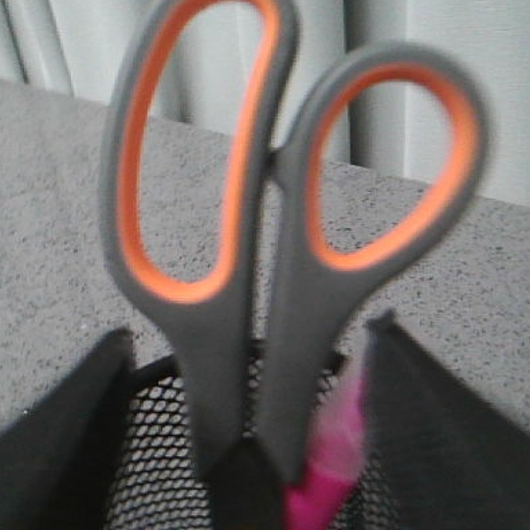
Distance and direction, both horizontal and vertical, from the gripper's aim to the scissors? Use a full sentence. The gripper is lined up with the scissors once it moves 1.0 cm right and 2.1 cm up.
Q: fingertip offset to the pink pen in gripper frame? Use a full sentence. The hand-frame displacement from the fingertips to the pink pen is 1.8 cm right, 3.6 cm down and 2.1 cm forward.
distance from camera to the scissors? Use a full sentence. The camera sees the scissors at a depth of 10.5 cm.
